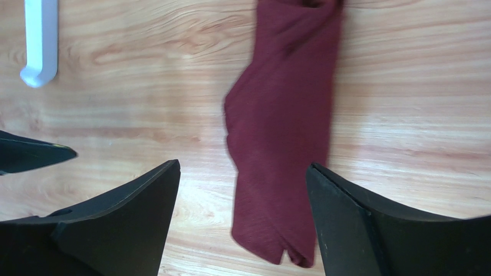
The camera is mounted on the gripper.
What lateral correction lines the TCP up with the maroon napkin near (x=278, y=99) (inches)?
Right: 1.2 inches.

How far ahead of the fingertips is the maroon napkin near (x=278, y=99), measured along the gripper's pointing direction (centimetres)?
6.9 centimetres.

